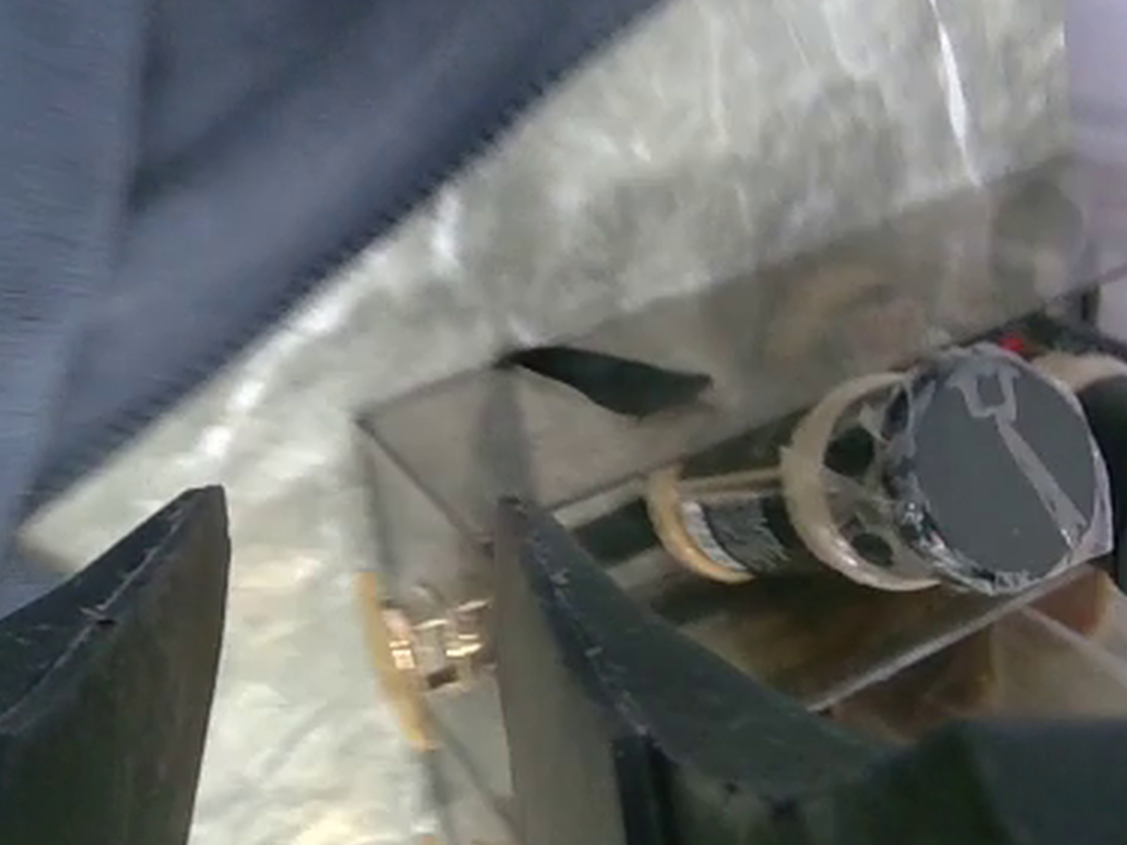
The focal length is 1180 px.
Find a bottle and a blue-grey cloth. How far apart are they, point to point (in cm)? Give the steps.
Bottle: pixel (945, 471), depth ~ 19.5 cm
Blue-grey cloth: pixel (118, 19), depth ~ 19.3 cm
Gap in the image plane ~ 15.6 cm
Depth gap = 19.5 - 19.3 = 0.2 cm
Total distance = sqrt(gap in the image plane**2 + depth gap**2) = sqrt(15.6**2 + 0.2**2) = 15.6 cm
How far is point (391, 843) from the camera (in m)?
0.31
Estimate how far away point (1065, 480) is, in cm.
19.6
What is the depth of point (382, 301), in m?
0.25
